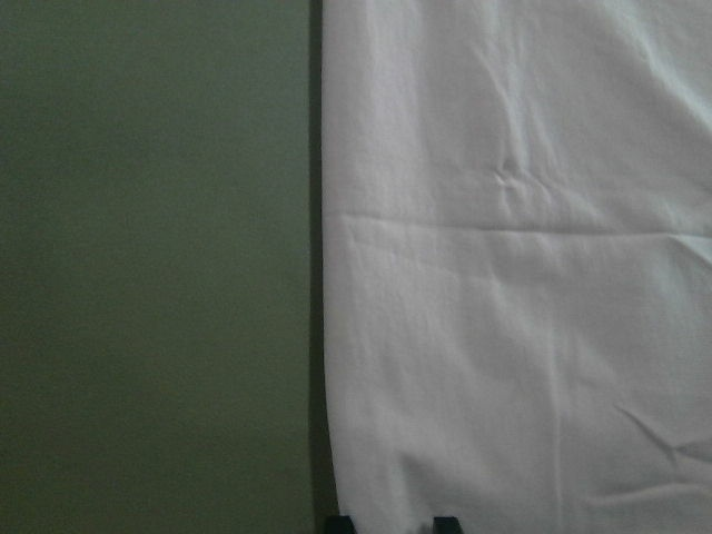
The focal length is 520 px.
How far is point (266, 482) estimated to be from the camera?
16.1cm

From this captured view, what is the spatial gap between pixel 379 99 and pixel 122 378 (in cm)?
12.6

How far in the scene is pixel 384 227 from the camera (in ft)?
0.588

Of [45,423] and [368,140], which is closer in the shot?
[45,423]

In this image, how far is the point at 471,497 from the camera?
0.559 ft

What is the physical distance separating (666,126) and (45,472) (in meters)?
0.250

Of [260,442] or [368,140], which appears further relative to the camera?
[368,140]

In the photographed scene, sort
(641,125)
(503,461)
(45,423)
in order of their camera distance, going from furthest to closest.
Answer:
(641,125)
(503,461)
(45,423)

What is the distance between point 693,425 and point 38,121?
0.816ft

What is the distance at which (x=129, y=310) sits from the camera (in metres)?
0.161

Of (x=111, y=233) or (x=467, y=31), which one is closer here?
(x=111, y=233)

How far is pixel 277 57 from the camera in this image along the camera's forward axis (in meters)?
0.181

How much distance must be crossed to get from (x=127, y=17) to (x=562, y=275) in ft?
0.577

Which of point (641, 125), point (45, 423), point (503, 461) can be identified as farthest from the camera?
point (641, 125)

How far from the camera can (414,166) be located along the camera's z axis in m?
0.185

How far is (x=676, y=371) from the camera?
0.191 metres

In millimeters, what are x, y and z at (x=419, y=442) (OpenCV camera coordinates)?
(21, 56, 169)

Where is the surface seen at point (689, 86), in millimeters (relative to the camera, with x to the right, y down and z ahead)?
(136, -75, 210)

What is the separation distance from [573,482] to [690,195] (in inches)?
4.72

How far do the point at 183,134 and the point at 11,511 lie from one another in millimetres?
124

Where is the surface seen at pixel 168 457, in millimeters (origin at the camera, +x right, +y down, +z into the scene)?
(-57, 57, 157)

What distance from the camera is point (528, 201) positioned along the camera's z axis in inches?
7.50

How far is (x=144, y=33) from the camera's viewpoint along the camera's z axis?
174 mm
